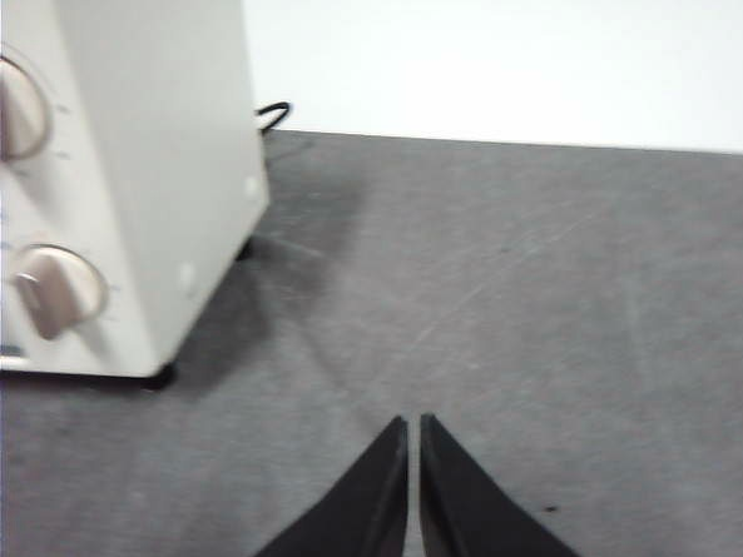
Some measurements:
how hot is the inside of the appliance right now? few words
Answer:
Can't tell from a photo.
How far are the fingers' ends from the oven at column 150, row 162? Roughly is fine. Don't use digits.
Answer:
Nineteen centimetres.
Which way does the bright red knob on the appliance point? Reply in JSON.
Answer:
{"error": "no bright red knob is visible; the knobs on the appliance are a pale beige or cream colour"}
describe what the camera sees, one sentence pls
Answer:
A white boxy appliance with round knobs sits at the left on a mostly bare grey surface, with a white background behind it and dark gripper fingers at the bottom edge.
